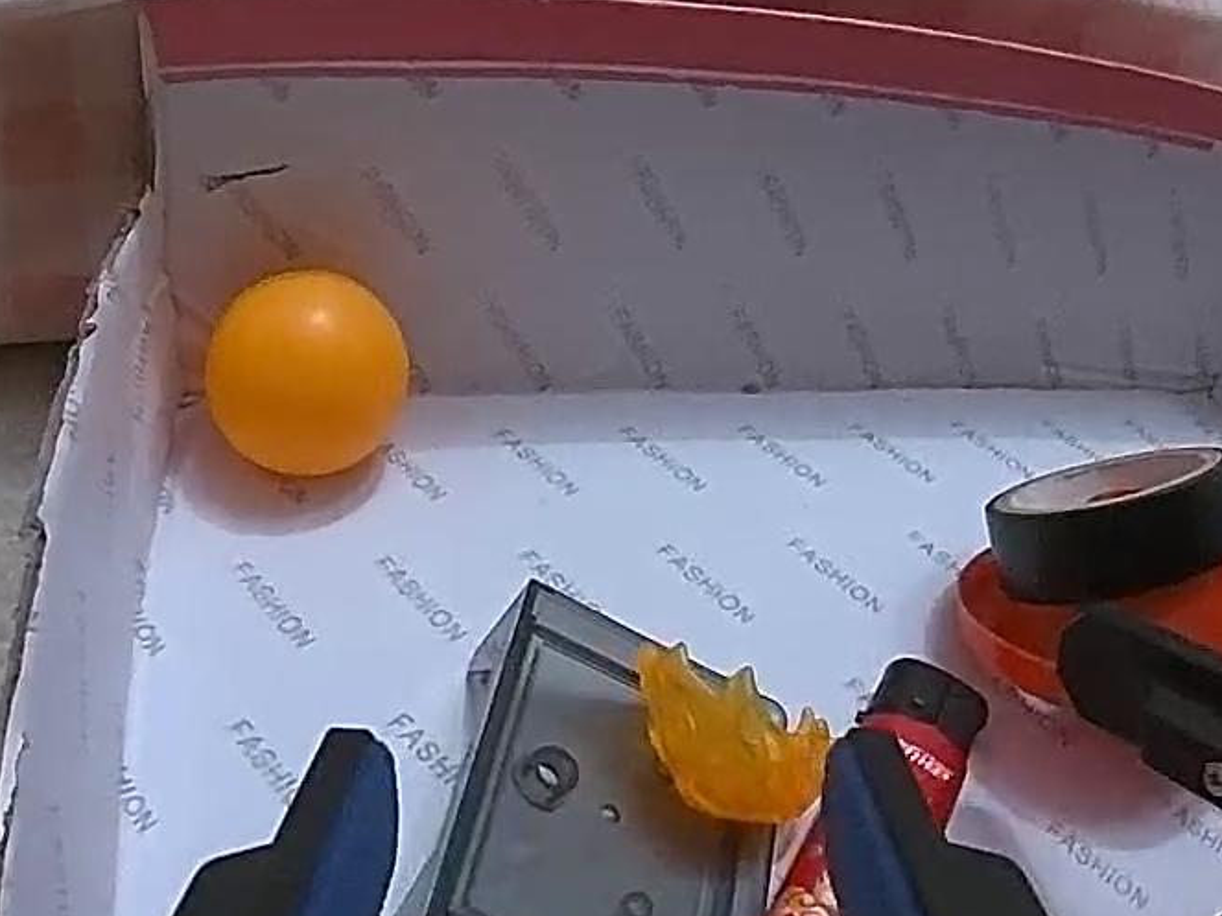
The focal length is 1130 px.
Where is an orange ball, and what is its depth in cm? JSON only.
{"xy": [308, 375], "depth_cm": 19.8}
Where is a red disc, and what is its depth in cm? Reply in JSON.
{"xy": [1023, 638], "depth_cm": 18.4}
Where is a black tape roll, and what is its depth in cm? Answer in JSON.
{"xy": [1119, 522], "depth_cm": 17.3}
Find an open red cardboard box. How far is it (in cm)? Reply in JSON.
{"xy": [673, 39], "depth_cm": 19.7}
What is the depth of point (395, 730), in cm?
18.0
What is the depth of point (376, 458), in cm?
22.5
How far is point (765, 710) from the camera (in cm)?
16.4
